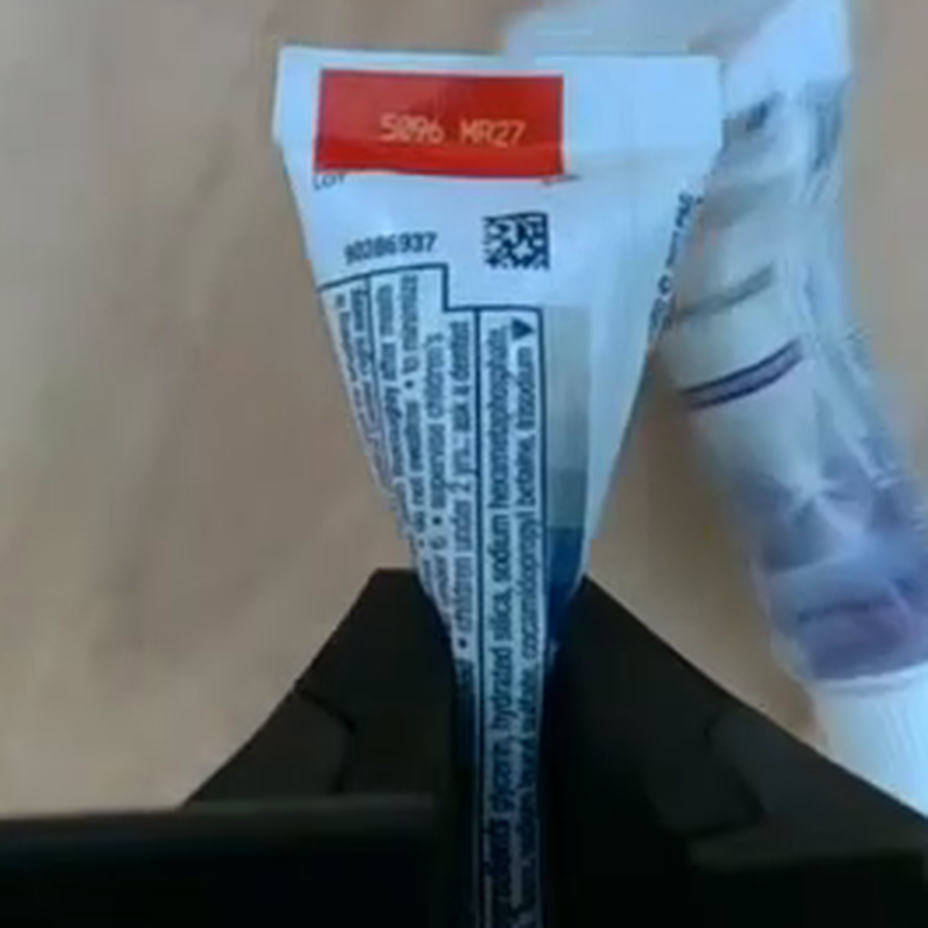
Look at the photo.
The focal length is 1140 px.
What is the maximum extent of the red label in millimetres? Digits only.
18
